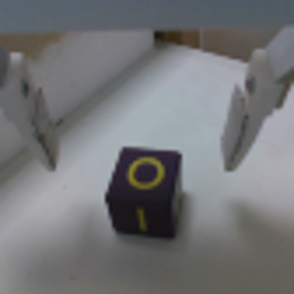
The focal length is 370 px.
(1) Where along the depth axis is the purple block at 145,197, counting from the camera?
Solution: about 17.1 centimeters
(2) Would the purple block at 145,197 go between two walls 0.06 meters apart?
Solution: yes
